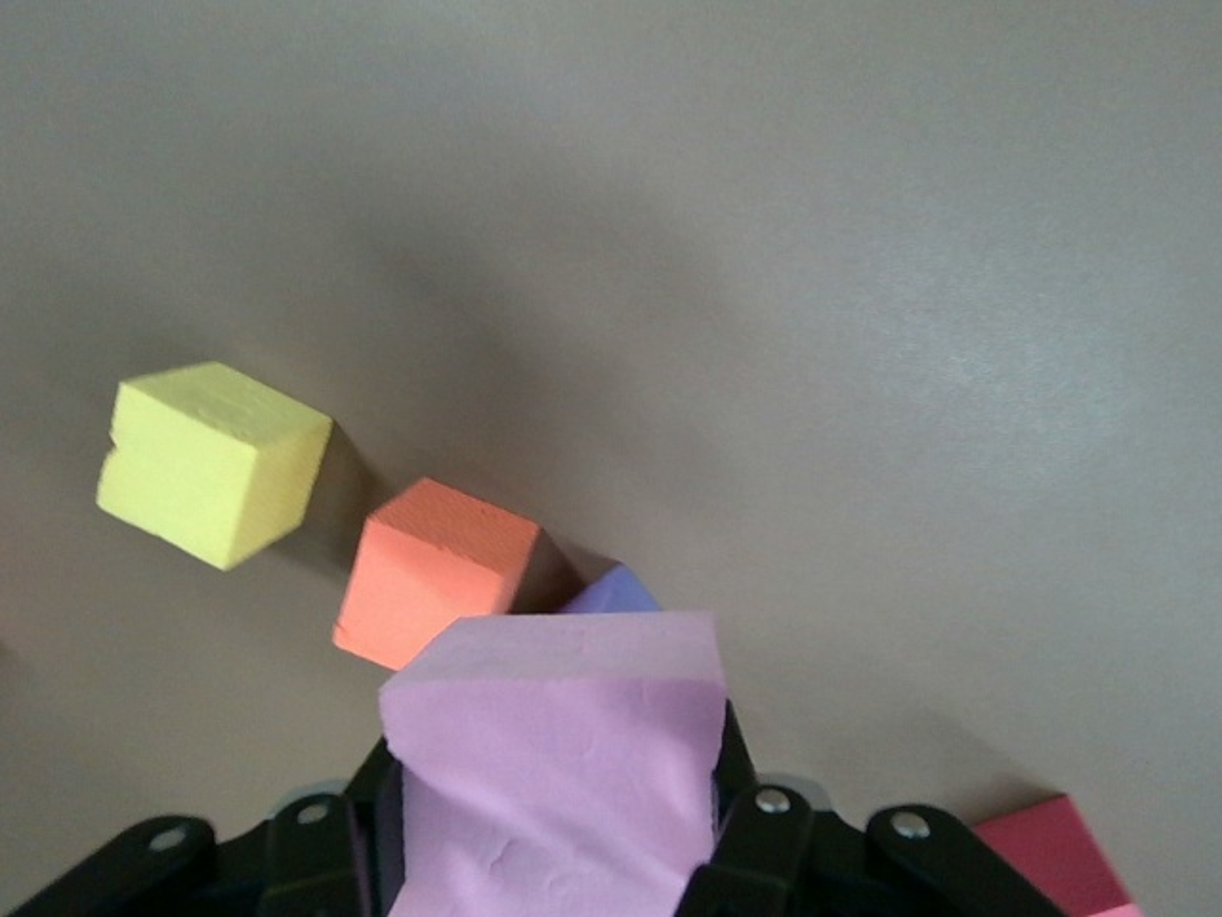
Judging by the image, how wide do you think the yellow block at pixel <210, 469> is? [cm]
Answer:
8.7
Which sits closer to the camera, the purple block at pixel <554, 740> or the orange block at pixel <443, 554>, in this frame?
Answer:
purple block
